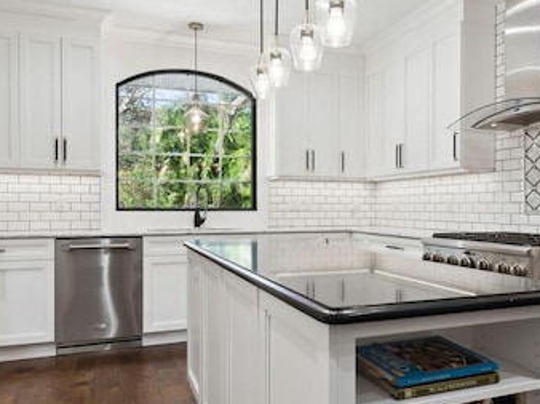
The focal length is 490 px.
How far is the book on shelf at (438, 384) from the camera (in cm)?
116.5
